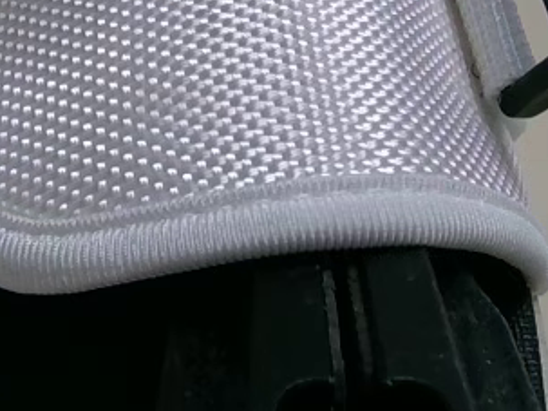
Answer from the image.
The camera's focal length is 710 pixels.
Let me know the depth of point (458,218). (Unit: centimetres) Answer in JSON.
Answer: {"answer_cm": 7.3}
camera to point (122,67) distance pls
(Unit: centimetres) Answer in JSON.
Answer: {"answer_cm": 7.9}
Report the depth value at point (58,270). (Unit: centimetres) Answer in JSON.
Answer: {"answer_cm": 7.3}
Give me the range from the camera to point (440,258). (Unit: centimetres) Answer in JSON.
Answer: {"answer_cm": 7.2}
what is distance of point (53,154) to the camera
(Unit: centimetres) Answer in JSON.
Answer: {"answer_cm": 7.7}
